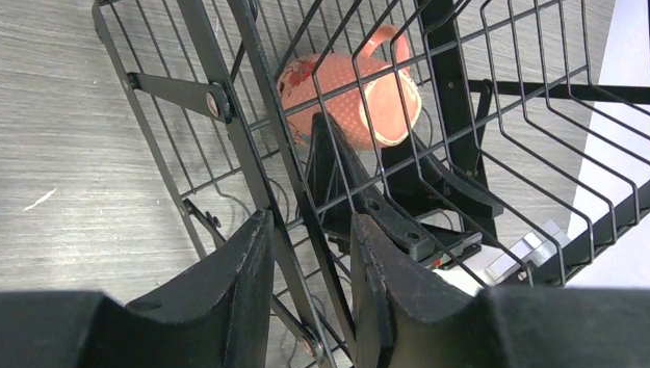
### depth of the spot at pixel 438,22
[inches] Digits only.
16.0

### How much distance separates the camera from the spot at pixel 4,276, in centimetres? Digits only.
32.5

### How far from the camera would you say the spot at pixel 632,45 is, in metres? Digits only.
0.627

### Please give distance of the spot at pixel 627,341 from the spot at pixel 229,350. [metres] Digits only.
0.057

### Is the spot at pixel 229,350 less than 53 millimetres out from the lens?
no

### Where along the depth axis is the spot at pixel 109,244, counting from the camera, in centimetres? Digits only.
35.7

